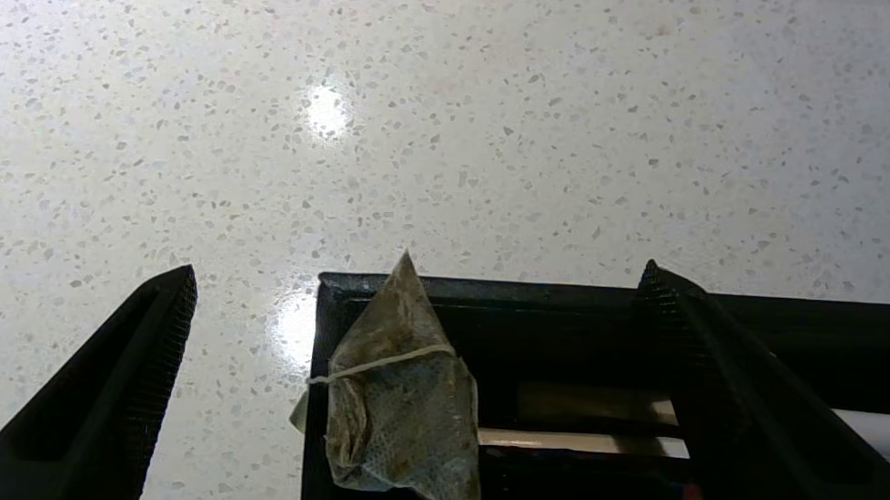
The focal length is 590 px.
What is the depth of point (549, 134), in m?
0.246
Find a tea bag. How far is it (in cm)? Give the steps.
Pixel: (401, 422)
Edge pixels: (328, 415), (474, 381)
Span in the image = √((474 − 328)² + (415 − 381)²) = 150 px
Physical span ≈ 2.9 cm
Depth = focal length × physical span ÷ span in the image = 590 × 2.9 ÷ 150 = 11.4 cm
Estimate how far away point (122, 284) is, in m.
0.239
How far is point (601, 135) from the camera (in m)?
0.244
